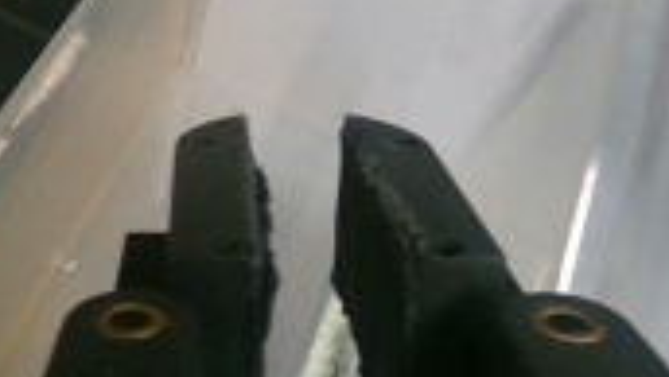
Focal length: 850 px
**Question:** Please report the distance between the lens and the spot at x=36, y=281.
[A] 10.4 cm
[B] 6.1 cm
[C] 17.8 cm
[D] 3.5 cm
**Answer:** [C]

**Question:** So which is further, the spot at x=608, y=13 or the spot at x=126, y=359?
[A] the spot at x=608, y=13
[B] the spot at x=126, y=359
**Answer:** [A]

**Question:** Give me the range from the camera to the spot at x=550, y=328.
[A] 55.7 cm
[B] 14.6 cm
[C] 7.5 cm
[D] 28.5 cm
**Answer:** [C]

